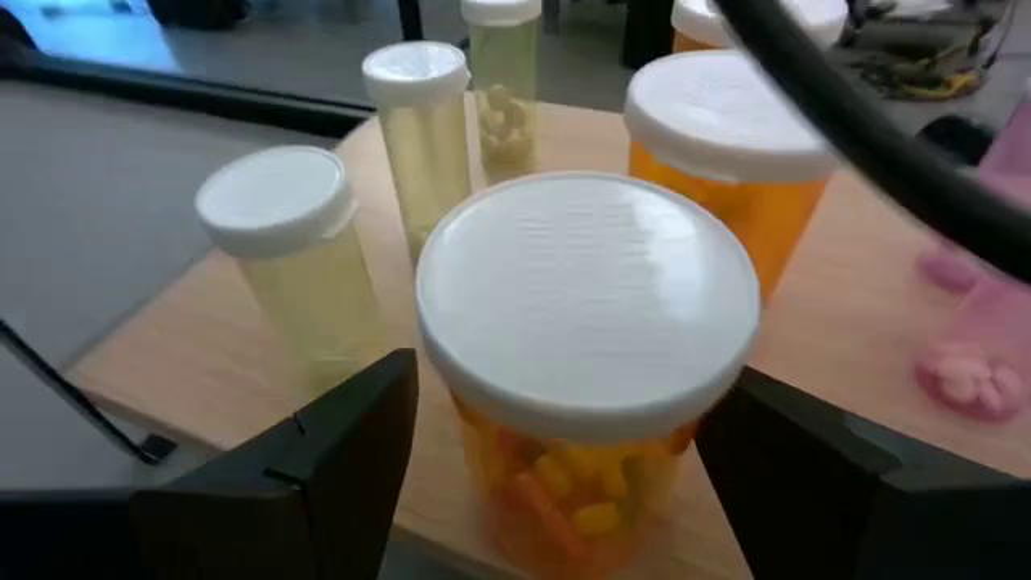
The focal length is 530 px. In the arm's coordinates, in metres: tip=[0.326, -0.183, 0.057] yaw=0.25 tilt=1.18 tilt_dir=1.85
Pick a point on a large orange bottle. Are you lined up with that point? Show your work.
Large orange bottle: at (588, 308)
Where the gripper would land if lowered vertically: (564, 377)
Offset right in the image ≈ 0.003 m
Offset up in the image ≈ -0.013 m (measured parallel to the ground, though from here the point appears above the landing spot)
Image right, in the arm's axes = (cos(yaw), sin(yaw)) = (cos(0.25), sin(0.25)) = (0.969, 0.247)
Image up, in the arm's axes = (-sin(yaw), cos(yaw)) = (-0.247, 0.969)
Move = offset right · image right + offset up · image up = 0.003 · (0.969, 0.247) + (-0.013) · (-0.247, 0.969) = (0.006, -0.012) m
Goal = tip + move = (0.326, -0.183) + (0.006, -0.012) = (0.332, -0.195) m
Length of the move = √(0.006² + (-0.012)²) = 0.013 m
Lined up (within 0.02 m)? 0.013 < 0.02, so yes
